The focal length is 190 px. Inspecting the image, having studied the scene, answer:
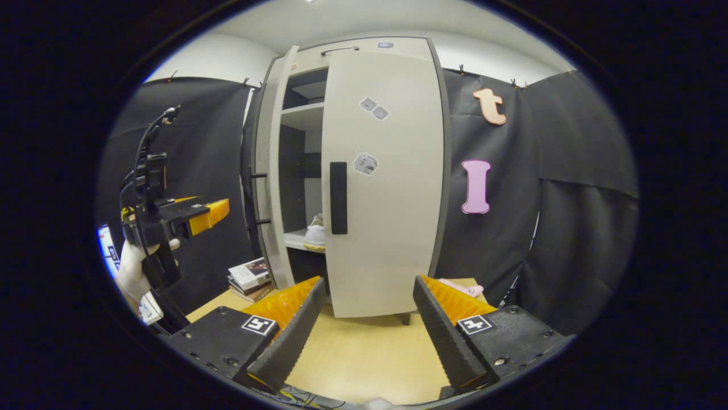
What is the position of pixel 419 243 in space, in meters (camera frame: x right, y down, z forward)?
(0.123, 0.088, 0.397)

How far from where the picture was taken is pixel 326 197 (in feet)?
1.065

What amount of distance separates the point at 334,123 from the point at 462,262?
105.9cm

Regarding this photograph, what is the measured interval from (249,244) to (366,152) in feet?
2.741

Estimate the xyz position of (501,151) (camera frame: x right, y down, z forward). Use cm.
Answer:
(76.1, -36.5, 75.4)

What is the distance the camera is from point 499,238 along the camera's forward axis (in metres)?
0.856

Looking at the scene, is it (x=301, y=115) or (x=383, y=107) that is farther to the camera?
(x=301, y=115)

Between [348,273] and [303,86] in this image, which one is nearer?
[348,273]

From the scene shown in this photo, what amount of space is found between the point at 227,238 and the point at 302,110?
0.754 metres

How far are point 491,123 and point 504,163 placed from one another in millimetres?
265

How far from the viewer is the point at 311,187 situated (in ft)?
2.461

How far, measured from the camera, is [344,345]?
1.371ft

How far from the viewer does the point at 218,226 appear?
65.7 centimetres

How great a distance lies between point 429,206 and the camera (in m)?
0.379

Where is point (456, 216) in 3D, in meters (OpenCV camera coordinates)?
(0.499, 0.045, 0.912)

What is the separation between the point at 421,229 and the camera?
1.277ft

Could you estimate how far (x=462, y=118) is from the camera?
0.785m

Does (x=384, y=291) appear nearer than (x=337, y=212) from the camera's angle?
No

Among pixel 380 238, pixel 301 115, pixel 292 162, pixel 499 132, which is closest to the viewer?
pixel 380 238

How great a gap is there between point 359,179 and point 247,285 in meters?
0.671

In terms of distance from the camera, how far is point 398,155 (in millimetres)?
337

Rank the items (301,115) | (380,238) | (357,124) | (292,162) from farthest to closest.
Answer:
(292,162)
(301,115)
(380,238)
(357,124)

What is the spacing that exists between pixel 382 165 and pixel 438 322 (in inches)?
12.07
